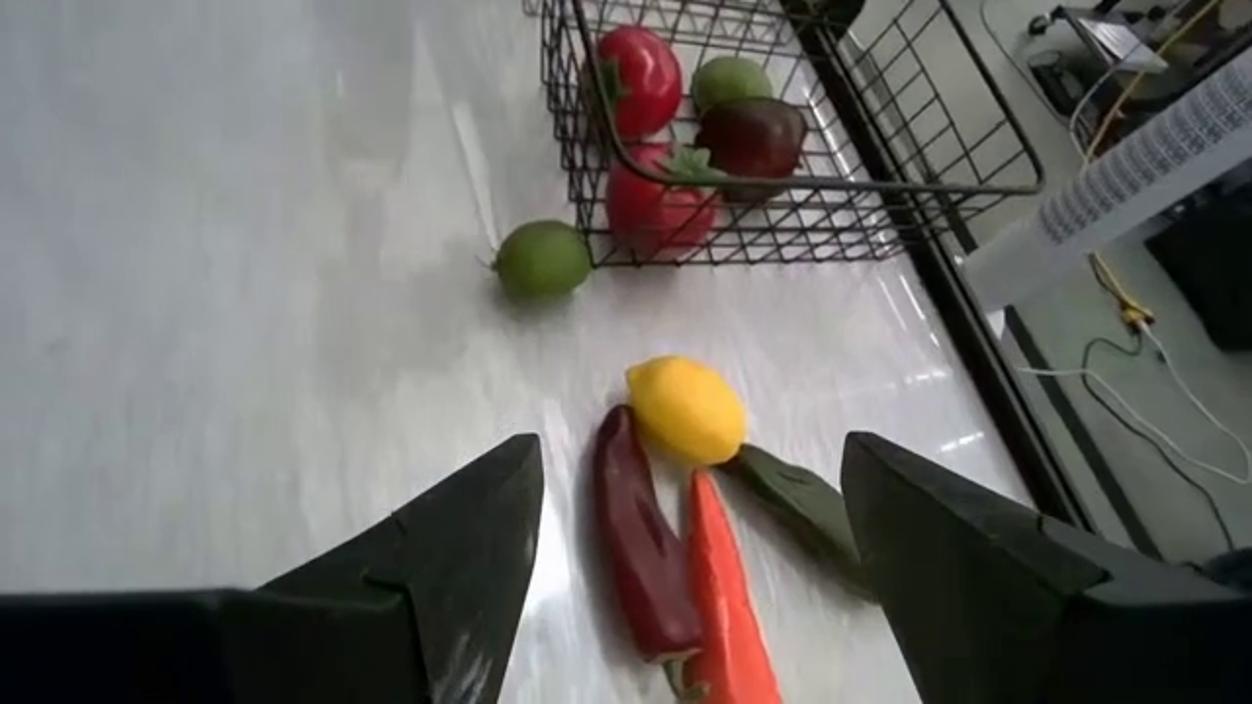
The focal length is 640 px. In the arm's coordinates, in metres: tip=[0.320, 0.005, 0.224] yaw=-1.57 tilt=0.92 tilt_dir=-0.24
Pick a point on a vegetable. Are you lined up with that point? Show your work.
Vegetable: at (636, 534)
Spot straight below the gripper: (511, 626)
Error right in the image ≈ 0.051 m
Error up in the image ≈ 0.039 m
Image right, in the arm's axes = (cos(yaw), sin(yaw)) = (cos(-1.57), sin(-1.57)) = (0.001, -1.000)
Image up, in the arm's axes = (-sin(yaw), cos(yaw)) = (1.000, 0.001)
Move = error right × image right + error up × image up = 0.051 × (0.001, -1.000) + 0.039 × (1.000, 0.001) = (0.039, -0.051) m
New position = tip + move = (0.320, 0.005) + (0.039, -0.051) = (0.359, -0.046) m
Distance to move = √(0.039² + (-0.051)²) = 0.064 m
Lined up (within 0.02 m)? 0.064 ≥ 0.02, so no
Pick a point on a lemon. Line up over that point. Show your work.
Lemon: at (689, 409)
Spot straight below the gripper: (511, 626)
Error right in the image ≈ 0.075 m
Error up in the image ≈ 0.102 m
Image right, in the arm's axes = (cos(yaw), sin(yaw)) = (cos(-1.57), sin(-1.57)) = (0.001, -1.000)
Image up, in the arm's axes = (-sin(yaw), cos(yaw)) = (1.000, 0.001)
Move = error right × image right + error up × image up = 0.075 × (0.001, -1.000) + 0.102 × (1.000, 0.001) = (0.102, -0.075) m
New position = tip + move = (0.320, 0.005) + (0.102, -0.075) = (0.422, -0.070) m
Distance to move = √(0.102² + (-0.075)²) = 0.127 m
Lined up to begin with (within 0.02 m)? 0.127 ≥ 0.02, so no
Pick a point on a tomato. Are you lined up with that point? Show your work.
Tomato: at (640, 71)
Spot straight below the gripper: (511, 626)
Error right in the image ≈ 0.037 m
Error up in the image ≈ 0.316 m
Image right, in the arm's axes = (cos(yaw), sin(yaw)) = (cos(-1.57), sin(-1.57)) = (0.001, -1.000)
Image up, in the arm's axes = (-sin(yaw), cos(yaw)) = (1.000, 0.001)
Move = error right × image right + error up × image up = 0.037 × (0.001, -1.000) + 0.316 × (1.000, 0.001) = (0.316, -0.037) m
New position = tip + move = (0.320, 0.005) + (0.316, -0.037) = (0.636, -0.032) m
Distance to move = √(0.316² + (-0.037)²) = 0.318 m
Lined up (within 0.02 m)? 0.318 ≥ 0.02, so no
